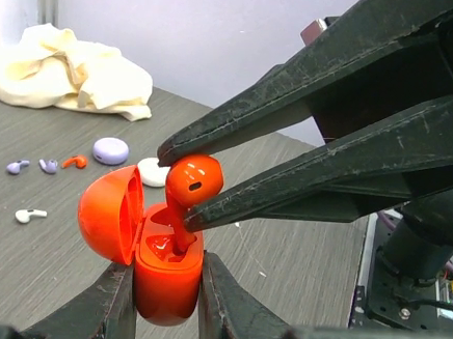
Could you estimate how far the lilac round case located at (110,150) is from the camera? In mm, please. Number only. 543
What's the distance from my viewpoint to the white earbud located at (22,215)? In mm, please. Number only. 436
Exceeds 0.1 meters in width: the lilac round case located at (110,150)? no
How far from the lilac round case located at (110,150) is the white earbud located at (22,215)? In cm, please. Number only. 15.8
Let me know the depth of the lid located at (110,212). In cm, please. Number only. 11.4
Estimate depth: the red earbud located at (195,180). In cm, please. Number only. 11.2
